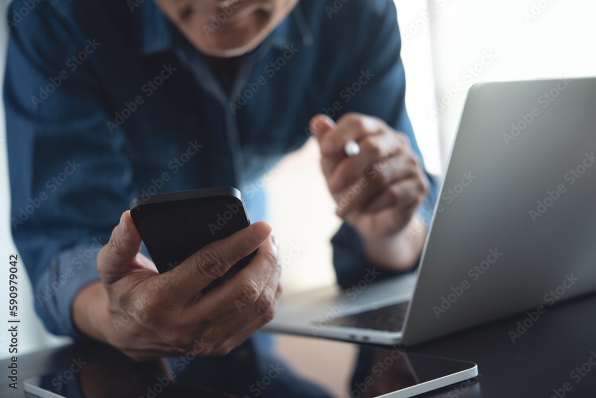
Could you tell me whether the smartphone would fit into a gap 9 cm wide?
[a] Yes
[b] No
a
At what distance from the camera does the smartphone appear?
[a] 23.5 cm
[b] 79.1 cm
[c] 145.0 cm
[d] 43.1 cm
d
